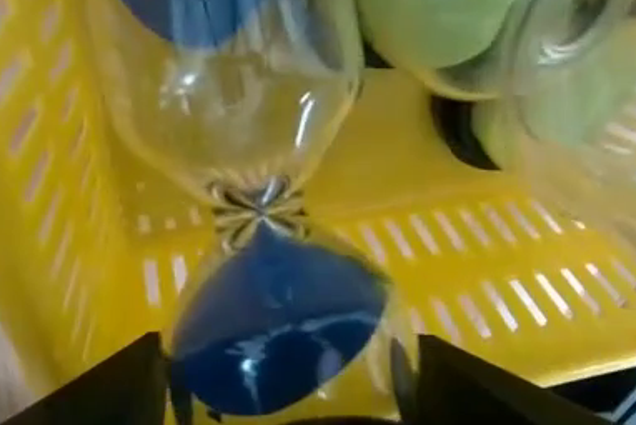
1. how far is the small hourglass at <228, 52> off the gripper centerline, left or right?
1.2 centimetres to the left
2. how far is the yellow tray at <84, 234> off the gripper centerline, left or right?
4.2 centimetres to the left
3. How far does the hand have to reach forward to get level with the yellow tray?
1.0 centimetres
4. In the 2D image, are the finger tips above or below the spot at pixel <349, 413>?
above
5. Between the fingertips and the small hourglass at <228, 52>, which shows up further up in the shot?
the small hourglass at <228, 52>
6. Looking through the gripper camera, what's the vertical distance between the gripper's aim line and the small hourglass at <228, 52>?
5.7 centimetres up
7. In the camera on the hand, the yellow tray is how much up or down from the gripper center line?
2.3 centimetres up
